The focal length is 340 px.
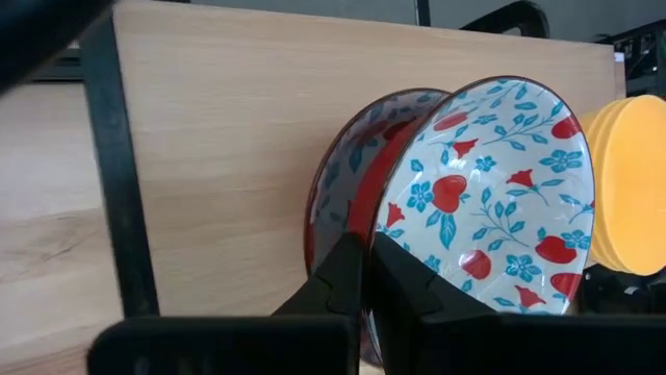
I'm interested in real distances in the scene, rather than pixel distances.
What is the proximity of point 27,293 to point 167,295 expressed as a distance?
17.5 centimetres

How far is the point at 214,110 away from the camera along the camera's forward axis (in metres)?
0.151

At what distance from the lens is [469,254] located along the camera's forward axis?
147mm

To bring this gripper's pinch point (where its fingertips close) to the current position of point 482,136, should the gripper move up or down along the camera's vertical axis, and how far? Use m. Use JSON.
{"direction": "up", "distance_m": 0.041}

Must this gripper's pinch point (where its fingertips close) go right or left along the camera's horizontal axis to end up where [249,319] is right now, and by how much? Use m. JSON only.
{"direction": "left", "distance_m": 0.019}

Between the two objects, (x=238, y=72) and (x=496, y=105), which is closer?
(x=496, y=105)

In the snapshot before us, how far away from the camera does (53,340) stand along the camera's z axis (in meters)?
0.244

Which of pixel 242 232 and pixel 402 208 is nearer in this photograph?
pixel 402 208

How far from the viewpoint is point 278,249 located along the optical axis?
165 mm

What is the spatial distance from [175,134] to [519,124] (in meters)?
0.143

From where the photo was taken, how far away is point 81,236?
9.82 inches

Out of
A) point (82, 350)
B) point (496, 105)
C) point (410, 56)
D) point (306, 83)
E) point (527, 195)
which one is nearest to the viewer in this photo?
point (496, 105)

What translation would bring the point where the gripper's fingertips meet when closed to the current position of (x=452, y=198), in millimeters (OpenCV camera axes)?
(40, -16, 34)

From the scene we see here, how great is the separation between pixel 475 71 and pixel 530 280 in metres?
0.140

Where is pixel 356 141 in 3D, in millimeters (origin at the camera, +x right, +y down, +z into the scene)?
(8, -18, 122)

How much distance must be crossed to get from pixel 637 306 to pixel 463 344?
2.156 feet

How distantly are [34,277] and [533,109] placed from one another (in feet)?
1.065

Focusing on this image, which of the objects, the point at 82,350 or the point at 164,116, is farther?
the point at 82,350

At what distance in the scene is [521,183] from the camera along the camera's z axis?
0.148 m

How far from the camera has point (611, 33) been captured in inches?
77.77

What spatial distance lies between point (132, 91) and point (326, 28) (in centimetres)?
9.6

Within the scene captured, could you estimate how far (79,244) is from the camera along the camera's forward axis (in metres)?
0.249

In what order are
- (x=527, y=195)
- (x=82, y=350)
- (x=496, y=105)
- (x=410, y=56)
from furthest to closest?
(x=82, y=350), (x=410, y=56), (x=527, y=195), (x=496, y=105)

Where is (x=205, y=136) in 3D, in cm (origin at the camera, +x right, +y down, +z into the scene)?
(-5.8, -2.4, 14.9)

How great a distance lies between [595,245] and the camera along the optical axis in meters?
0.215

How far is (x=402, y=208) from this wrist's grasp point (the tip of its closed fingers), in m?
0.030

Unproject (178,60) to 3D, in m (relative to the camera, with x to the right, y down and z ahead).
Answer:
(-0.067, -0.056, 0.143)
